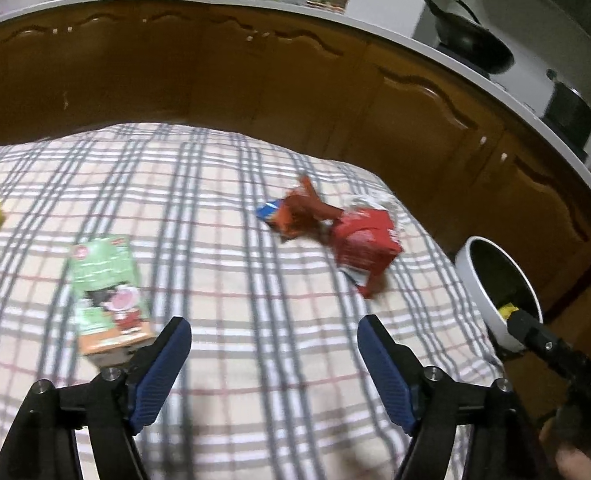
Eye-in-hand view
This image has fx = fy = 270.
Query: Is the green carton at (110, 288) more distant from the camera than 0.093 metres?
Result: Yep
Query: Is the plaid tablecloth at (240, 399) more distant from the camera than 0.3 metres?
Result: Nope
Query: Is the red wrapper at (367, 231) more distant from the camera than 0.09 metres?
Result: Yep
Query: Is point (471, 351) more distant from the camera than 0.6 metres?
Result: Nope
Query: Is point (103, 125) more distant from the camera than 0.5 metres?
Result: Yep
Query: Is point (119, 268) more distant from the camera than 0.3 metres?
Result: Nope
